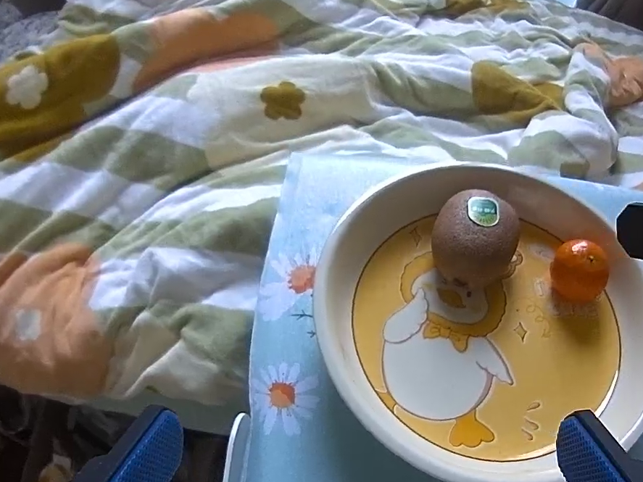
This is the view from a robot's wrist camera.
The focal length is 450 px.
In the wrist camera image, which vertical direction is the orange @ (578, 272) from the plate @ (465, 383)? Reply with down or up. up
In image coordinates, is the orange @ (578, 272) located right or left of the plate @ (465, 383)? right
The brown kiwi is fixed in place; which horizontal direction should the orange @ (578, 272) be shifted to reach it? left
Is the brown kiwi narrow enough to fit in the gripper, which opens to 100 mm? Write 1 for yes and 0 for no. 1
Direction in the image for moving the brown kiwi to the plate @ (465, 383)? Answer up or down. down
